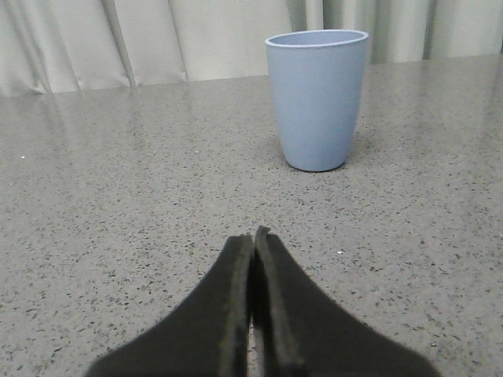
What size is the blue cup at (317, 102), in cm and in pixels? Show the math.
True size: about 12.0 cm
Edges: (317, 31), (317, 170)
Size in pixels = 170 - 31 = 139 px
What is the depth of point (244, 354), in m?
0.077
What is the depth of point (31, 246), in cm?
26.2
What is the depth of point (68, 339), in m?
0.188
